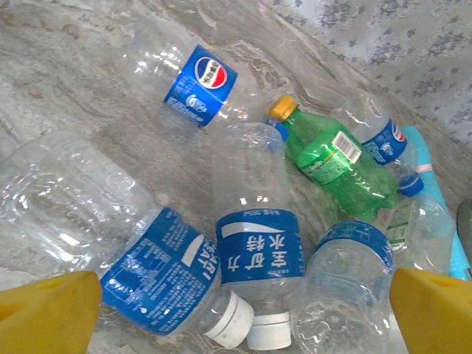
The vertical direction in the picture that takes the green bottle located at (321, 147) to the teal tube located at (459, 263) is down.
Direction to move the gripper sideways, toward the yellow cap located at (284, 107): right.
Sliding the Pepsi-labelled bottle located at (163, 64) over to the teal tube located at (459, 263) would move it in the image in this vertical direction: down.
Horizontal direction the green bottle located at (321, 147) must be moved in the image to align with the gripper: left.
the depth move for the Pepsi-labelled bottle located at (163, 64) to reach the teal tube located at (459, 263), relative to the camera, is farther
